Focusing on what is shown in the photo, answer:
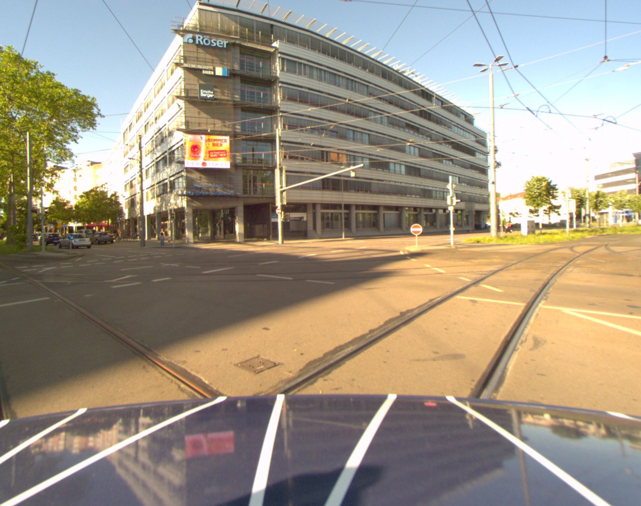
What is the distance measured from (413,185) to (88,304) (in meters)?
50.6

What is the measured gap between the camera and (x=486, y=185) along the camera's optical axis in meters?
78.0

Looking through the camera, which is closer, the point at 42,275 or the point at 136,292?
the point at 136,292

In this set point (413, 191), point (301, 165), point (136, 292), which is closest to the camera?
point (136, 292)

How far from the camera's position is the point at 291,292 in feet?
27.9

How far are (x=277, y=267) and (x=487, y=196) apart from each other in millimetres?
76885

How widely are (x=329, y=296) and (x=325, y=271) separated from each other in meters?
4.41

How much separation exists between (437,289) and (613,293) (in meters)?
3.83

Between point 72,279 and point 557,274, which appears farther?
point 557,274

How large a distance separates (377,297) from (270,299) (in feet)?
8.27

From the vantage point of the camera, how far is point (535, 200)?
1361 inches

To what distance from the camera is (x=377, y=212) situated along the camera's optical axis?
156 ft

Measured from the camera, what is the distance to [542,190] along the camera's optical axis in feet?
112

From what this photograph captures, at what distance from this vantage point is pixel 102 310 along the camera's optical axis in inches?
262

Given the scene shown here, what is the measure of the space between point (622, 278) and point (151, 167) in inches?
1866

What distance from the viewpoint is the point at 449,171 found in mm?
62016

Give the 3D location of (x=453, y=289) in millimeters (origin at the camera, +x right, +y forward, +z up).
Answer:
(3383, 9194, -931)

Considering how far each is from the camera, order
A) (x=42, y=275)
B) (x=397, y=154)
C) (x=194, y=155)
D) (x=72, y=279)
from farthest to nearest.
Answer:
(x=397, y=154) → (x=194, y=155) → (x=42, y=275) → (x=72, y=279)

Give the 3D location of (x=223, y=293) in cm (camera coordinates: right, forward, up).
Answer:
(-256, 836, -105)

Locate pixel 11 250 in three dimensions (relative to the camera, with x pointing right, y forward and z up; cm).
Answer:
(-2487, 2373, 15)

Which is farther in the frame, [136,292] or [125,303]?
[136,292]

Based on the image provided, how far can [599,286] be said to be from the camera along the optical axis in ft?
31.8

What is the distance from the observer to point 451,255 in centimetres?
1886
